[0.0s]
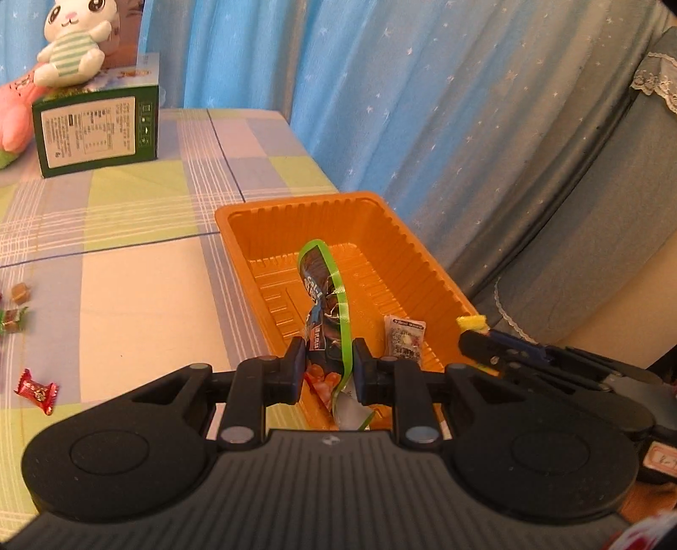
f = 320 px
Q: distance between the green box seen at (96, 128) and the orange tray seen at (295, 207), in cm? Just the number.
32.8
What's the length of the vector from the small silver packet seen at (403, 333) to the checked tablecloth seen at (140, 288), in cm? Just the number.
28.2
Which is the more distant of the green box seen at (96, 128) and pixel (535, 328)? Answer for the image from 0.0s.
pixel (535, 328)
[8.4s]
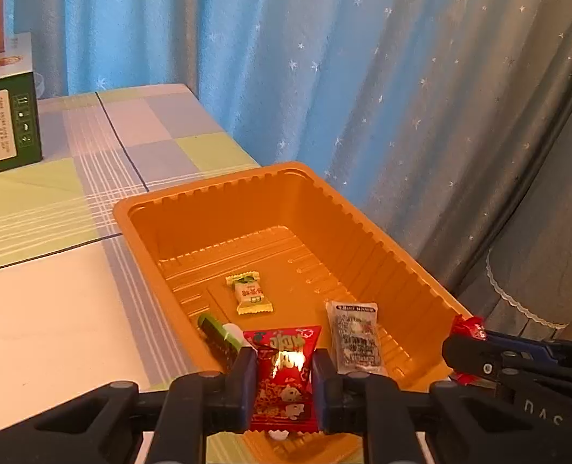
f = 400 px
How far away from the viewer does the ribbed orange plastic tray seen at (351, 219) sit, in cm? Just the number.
39.3
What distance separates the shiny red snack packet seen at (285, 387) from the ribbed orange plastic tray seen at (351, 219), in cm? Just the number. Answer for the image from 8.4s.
27.2
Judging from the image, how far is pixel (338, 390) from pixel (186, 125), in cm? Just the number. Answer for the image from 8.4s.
56.8
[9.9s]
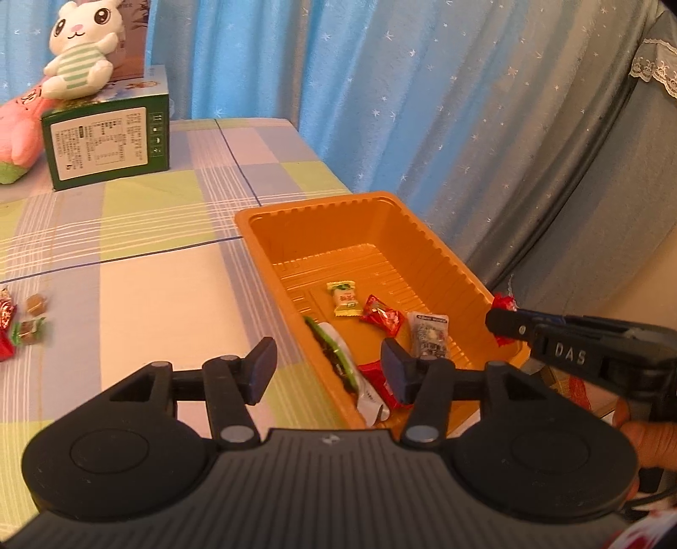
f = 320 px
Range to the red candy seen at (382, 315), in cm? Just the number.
32.4
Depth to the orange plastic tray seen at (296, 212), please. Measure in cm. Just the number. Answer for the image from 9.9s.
34.3
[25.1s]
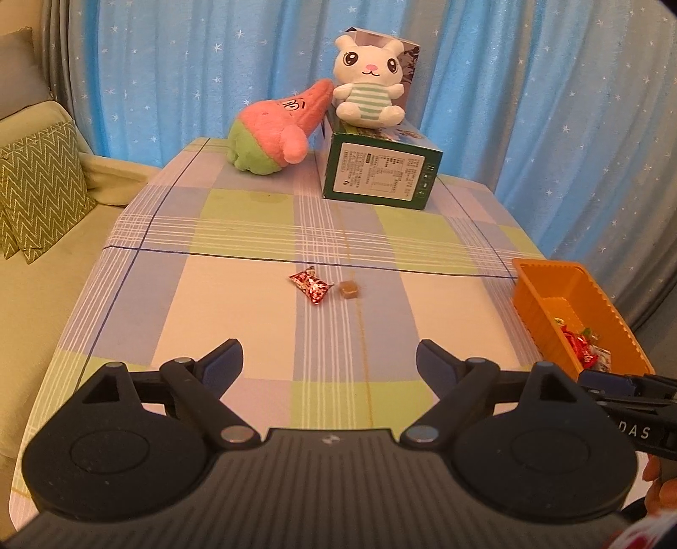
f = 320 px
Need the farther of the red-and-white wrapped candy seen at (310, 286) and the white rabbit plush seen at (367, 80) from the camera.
white rabbit plush
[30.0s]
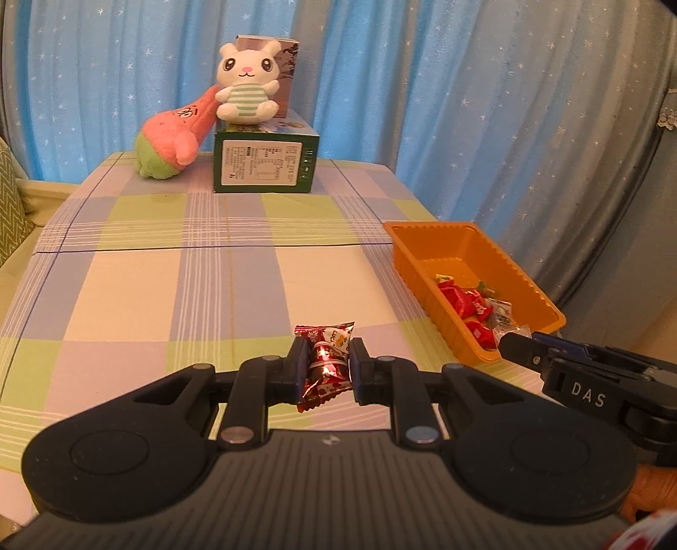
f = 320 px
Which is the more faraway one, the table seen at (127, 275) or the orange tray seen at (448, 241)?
orange tray
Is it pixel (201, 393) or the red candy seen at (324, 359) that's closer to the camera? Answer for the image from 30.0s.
pixel (201, 393)
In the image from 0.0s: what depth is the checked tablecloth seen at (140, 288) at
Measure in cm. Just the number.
28.7
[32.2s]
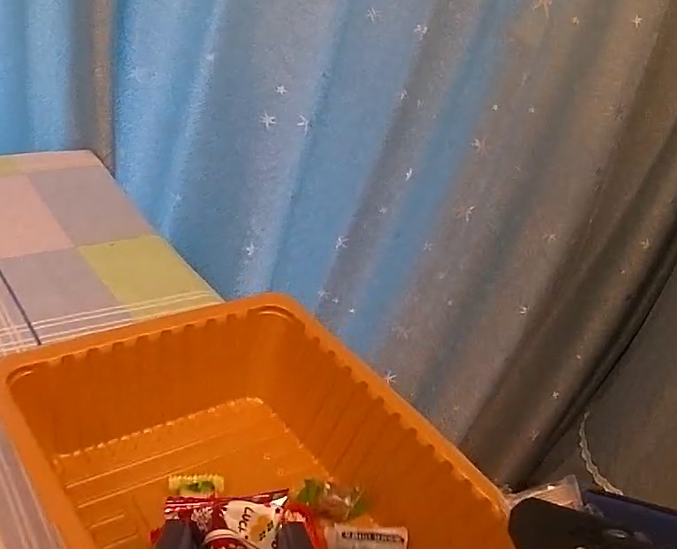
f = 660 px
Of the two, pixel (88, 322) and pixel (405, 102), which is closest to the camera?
pixel (88, 322)
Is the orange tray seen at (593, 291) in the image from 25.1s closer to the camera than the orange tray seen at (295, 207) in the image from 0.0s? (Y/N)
N
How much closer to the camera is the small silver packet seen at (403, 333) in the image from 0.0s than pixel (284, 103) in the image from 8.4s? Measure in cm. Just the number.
54.0
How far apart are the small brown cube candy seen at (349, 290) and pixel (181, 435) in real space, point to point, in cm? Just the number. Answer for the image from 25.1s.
34.3
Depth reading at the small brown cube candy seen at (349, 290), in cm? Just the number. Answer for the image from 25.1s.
39.3
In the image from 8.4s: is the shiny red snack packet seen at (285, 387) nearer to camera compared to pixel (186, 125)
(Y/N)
Y
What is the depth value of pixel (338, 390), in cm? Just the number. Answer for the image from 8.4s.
10.1
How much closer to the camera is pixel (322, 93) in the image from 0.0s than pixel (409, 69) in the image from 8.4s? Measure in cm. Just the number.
17.2
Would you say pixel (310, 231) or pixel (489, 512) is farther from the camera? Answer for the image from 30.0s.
pixel (310, 231)
